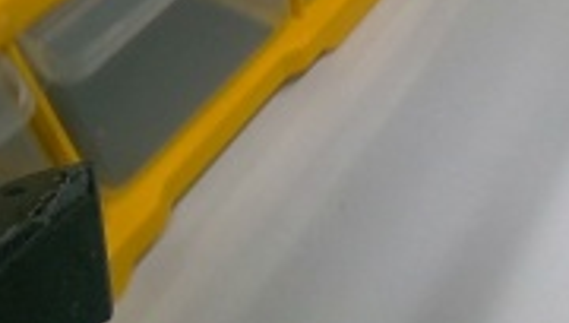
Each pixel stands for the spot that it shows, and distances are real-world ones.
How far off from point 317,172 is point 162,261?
6.8 centimetres

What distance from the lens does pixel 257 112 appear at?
30.1 centimetres

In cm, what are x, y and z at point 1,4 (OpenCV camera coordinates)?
(-6.9, -3.9, 17.9)

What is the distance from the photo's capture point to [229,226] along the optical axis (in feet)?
0.876

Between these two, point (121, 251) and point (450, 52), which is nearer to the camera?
point (121, 251)

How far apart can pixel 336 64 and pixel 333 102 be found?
24 millimetres

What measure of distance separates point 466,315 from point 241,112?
0.118 m

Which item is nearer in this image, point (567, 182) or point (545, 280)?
point (545, 280)

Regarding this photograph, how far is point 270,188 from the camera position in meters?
0.276

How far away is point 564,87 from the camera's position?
0.294 metres

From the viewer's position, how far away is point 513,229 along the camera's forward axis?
0.828 feet

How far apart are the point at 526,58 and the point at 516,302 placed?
126mm

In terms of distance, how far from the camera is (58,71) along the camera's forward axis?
194 mm

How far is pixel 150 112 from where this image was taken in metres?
0.247

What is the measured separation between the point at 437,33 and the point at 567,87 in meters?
0.067

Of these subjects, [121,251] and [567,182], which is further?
[567,182]

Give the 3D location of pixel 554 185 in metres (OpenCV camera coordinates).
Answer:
(0.108, 0.010, 0.262)

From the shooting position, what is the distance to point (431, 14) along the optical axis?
0.332m

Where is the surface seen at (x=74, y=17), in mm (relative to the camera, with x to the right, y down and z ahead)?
(-56, -39, 195)

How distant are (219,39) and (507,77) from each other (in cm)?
13.1

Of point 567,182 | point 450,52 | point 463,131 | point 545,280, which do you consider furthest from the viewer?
point 450,52

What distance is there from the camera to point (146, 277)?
0.845 feet

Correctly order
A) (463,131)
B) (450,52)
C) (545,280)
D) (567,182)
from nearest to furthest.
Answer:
(545,280), (567,182), (463,131), (450,52)
